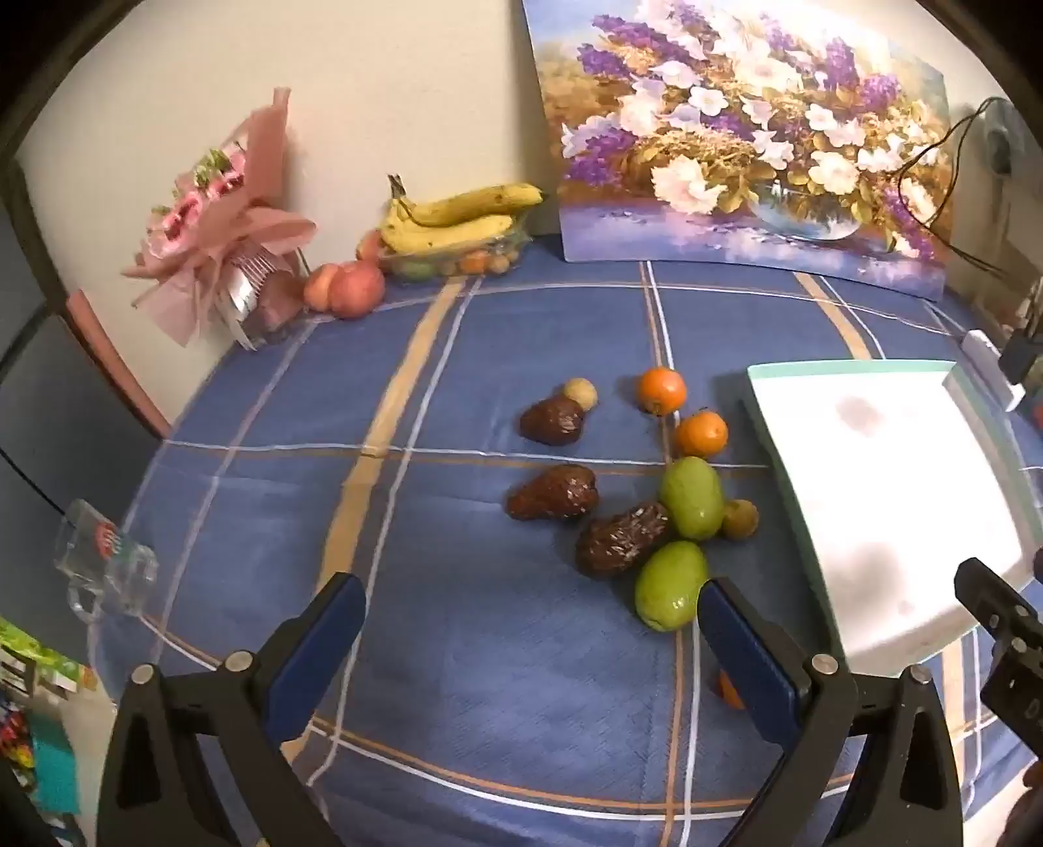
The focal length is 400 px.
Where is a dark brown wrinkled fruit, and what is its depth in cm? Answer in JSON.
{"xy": [566, 489], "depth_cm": 24.4}
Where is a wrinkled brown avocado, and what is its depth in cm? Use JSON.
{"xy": [552, 421], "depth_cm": 28.2}
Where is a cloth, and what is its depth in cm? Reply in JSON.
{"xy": [501, 704], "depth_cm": 20.0}
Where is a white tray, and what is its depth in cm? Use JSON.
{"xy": [867, 528], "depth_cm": 18.6}
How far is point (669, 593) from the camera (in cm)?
18.9
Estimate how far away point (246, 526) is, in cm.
33.9
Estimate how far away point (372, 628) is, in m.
0.247
